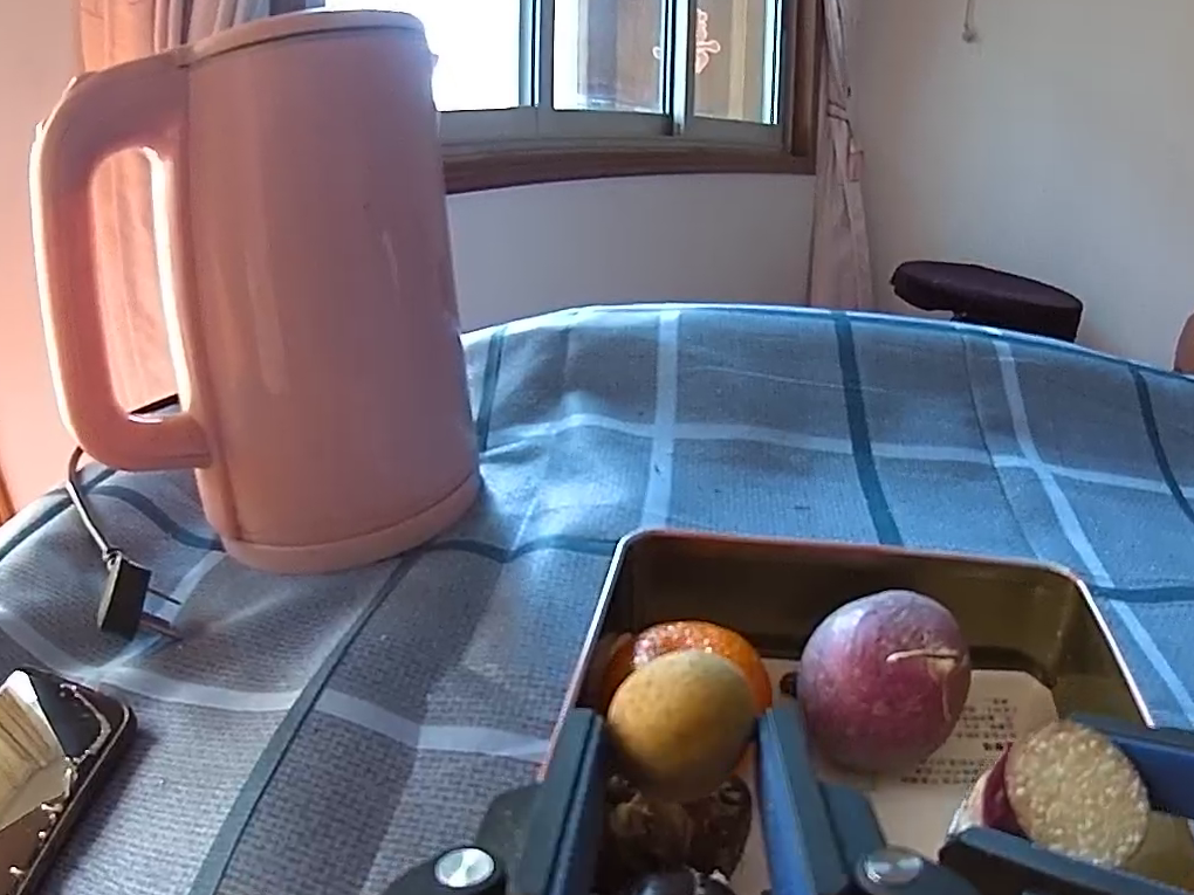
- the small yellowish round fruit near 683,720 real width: 2.6 cm.
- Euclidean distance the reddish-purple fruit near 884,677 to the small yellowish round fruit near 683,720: 7.9 cm.
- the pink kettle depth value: 26.2 cm.
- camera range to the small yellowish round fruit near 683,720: 11.3 cm.
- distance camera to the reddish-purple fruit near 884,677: 17.4 cm.
